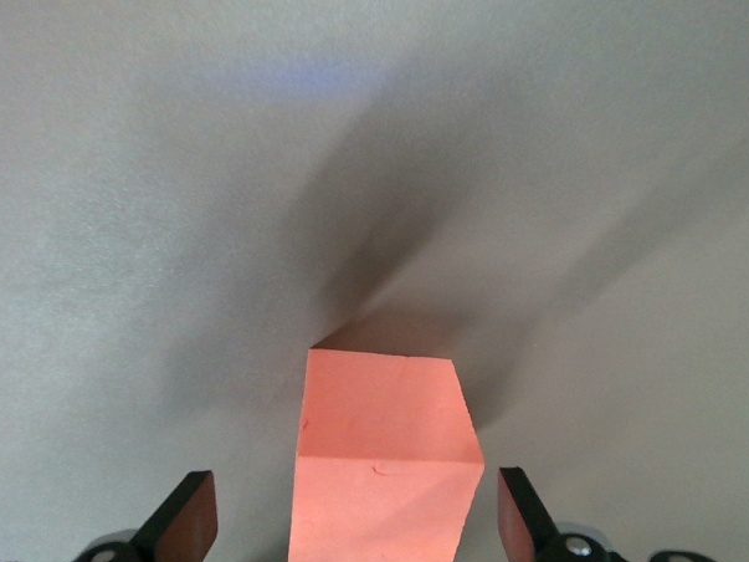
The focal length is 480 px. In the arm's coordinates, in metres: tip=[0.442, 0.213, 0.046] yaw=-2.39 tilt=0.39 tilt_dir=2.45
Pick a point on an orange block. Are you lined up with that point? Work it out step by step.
Orange block: at (389, 471)
Going straight down, the gripper lands at: (359, 475)
Offset right in the picture: about 0.010 m
Offset up in the picture: about 0.017 m
Picture right, in the arm's axes = (cos(yaw), sin(yaw)) = (cos(-2.39), sin(-2.39)) = (-0.731, -0.683)
Picture up, in the arm's axes = (-sin(yaw), cos(yaw)) = (0.683, -0.731)
Move = offset right * picture right + offset up * picture up = 0.010 * (-0.731, -0.683) + 0.017 * (0.683, -0.731) = (0.004, -0.019) m
Target = tip + move = (0.442, 0.213) + (0.004, -0.019) = (0.446, 0.194) m
Distance to move = sqrt(0.004^2 + (-0.019)^2) = 0.019 m
Lined up (within 0.02 m)? 0.019 < 0.02, so yes
